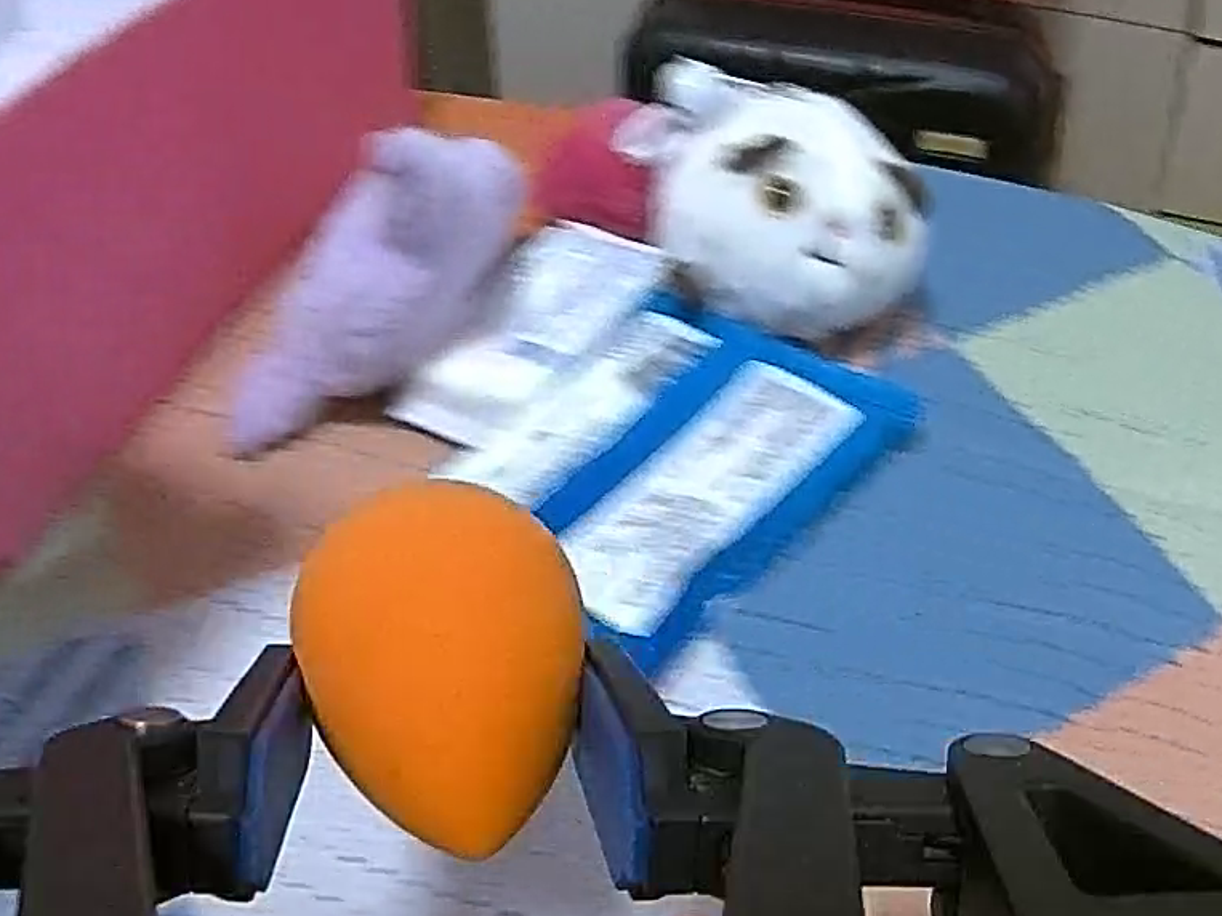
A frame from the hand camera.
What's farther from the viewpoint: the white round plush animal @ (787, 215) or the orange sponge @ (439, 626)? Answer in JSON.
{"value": "white round plush animal"}
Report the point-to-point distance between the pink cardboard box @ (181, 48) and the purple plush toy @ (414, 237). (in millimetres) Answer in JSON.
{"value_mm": 95}
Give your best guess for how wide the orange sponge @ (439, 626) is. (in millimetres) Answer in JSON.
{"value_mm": 38}
